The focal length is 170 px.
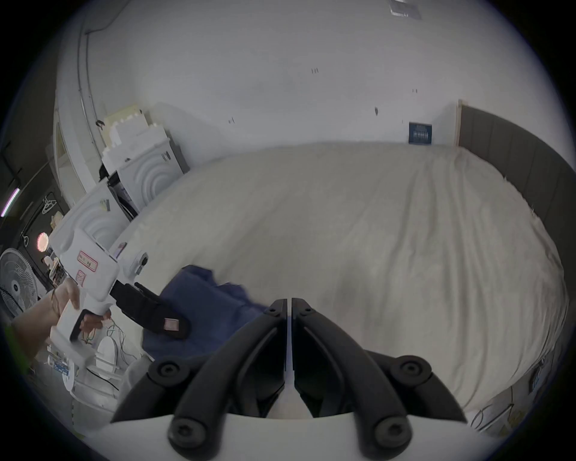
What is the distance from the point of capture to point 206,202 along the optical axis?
2.004ft

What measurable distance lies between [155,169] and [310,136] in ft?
3.873

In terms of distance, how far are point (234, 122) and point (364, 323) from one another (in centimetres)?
132.5

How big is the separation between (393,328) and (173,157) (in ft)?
5.521

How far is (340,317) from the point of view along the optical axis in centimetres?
23.0

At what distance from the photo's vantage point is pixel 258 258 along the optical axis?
34.9 centimetres

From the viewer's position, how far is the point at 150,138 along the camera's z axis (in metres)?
0.943

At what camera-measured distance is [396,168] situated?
0.499 metres

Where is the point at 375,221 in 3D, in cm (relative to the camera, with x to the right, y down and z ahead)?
(19.6, -2.1, 34.9)

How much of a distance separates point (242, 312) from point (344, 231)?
0.256 m

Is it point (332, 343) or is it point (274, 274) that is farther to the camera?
point (274, 274)

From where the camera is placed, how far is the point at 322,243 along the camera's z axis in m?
0.343

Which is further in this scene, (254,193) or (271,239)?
(254,193)

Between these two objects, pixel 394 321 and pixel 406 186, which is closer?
pixel 394 321

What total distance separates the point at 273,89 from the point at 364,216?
100.8cm

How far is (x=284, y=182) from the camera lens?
576 millimetres

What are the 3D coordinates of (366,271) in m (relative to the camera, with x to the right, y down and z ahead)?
(0.138, 0.071, 0.275)

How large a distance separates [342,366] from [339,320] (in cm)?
20.8

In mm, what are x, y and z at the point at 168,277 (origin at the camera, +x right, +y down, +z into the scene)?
(-307, 121, 358)

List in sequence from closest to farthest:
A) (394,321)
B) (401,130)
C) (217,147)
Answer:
(394,321) → (401,130) → (217,147)

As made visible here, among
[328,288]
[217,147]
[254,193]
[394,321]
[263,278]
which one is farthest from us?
[217,147]

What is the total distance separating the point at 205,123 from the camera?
1.065 meters

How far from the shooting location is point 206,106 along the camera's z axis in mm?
966
